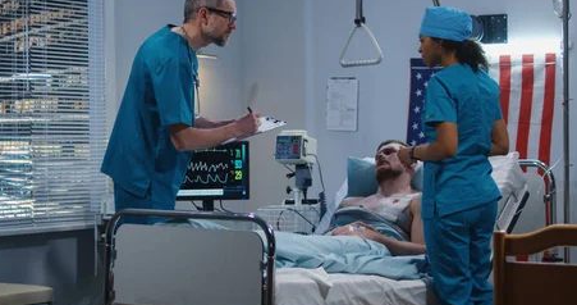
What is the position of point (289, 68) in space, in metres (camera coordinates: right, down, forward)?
(0.01, -0.59, 6.13)

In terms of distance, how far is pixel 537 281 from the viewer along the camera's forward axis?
6.65 feet

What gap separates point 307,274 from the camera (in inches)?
123

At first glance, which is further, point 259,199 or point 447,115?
point 259,199

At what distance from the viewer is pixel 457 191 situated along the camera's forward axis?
10.7 ft

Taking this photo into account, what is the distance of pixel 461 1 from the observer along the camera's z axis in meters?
5.28

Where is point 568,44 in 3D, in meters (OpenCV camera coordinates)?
(1.45, -0.56, 4.50)

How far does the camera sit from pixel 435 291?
10.9ft

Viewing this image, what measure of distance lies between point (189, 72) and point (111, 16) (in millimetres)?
2634

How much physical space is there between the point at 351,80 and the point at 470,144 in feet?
8.32

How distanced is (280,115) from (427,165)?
290 cm

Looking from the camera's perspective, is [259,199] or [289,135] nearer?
[289,135]

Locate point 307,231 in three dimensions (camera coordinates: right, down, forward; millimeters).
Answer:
(109, 447, 4922)

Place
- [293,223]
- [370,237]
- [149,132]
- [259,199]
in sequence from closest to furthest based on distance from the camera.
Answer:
1. [149,132]
2. [370,237]
3. [293,223]
4. [259,199]

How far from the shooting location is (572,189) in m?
4.85

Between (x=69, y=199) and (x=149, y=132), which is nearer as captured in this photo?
(x=149, y=132)

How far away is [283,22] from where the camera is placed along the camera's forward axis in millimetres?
6168

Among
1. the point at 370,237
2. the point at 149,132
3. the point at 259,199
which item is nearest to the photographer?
the point at 149,132

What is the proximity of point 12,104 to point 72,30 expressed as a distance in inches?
23.9

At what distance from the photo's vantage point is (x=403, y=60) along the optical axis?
5556mm

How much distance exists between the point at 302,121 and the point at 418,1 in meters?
1.17

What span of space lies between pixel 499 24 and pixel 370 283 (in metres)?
2.43

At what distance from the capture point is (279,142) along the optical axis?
4.95 metres
